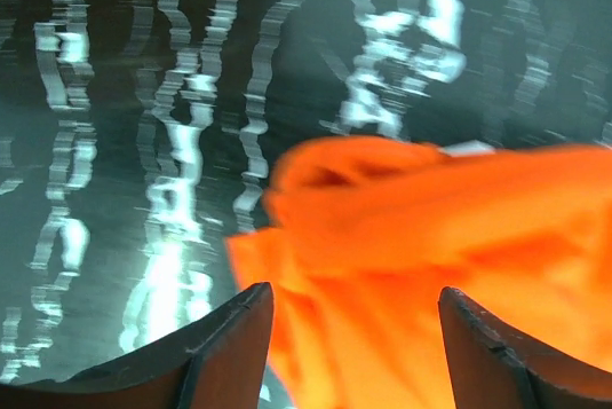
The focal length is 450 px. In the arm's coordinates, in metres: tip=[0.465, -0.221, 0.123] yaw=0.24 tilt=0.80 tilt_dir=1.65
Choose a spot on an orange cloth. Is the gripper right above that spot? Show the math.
Orange cloth: pixel (384, 222)
Spot straight below the gripper: (336, 271)
Error right in the image ≈ 0.022 m
Error up in the image ≈ 0.023 m
Image right, in the arm's axes = (cos(yaw), sin(yaw)) = (cos(0.24), sin(0.24)) = (0.971, 0.238)
Image up, in the arm's axes = (-sin(yaw), cos(yaw)) = (-0.238, 0.971)
Move = error right · image right + error up · image up = 0.022 · (0.971, 0.238) + 0.023 · (-0.238, 0.971) = (0.016, 0.028) m
New position = tip + move = (0.465, -0.221) + (0.016, 0.028) = (0.481, -0.193) m
Length of the move = √(0.016² + 0.028²) = 0.032 m
Lined up (within 0.02 m)? 0.032 ≥ 0.02, so no
